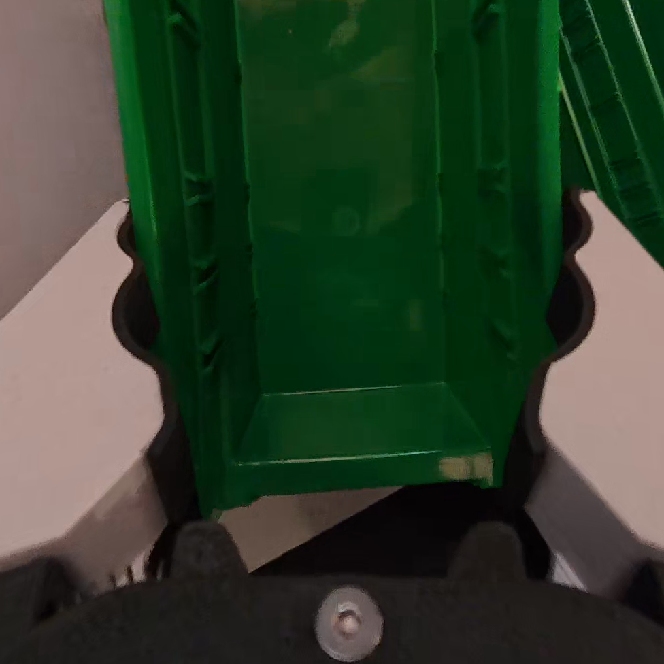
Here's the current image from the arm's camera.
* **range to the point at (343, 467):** 16.8cm
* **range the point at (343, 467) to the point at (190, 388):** 5.3cm
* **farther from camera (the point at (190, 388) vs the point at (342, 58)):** the point at (342, 58)
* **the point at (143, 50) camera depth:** 11.4cm
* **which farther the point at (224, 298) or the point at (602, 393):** the point at (224, 298)
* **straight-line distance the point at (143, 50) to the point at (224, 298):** 7.4cm
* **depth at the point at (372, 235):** 19.0cm
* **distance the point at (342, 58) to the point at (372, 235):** 6.2cm
